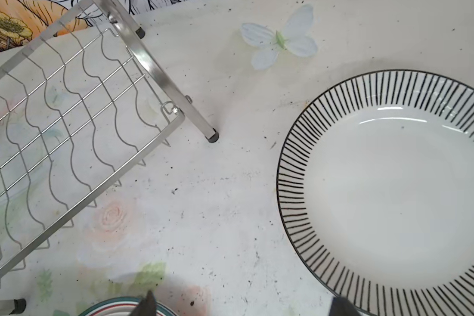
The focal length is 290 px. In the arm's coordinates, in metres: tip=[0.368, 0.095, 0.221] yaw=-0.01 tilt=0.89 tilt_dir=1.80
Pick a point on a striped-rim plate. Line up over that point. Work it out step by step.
Striped-rim plate: pixel (414, 196)
Going straight down, the gripper lands at: (299, 288)
Error right in the picture ≈ 0.111 m
Error up in the picture ≈ 0.072 m
Picture right, in the arm's axes = (cos(yaw), sin(yaw)) = (cos(-0.01), sin(-0.01)) = (1.000, -0.010)
Picture up, in the arm's axes = (-sin(yaw), cos(yaw)) = (0.010, 1.000)
Move = error right · picture right + error up · picture up = 0.111 · (1.000, -0.010) + 0.072 · (0.010, 1.000) = (0.112, 0.071) m
Goal = tip + move = (0.368, 0.095) + (0.112, 0.071) = (0.480, 0.166) m
Distance to move = √(0.112² + 0.071²) = 0.133 m
Lined up before the move (within 0.02 m)? 0.133 ≥ 0.02, so no
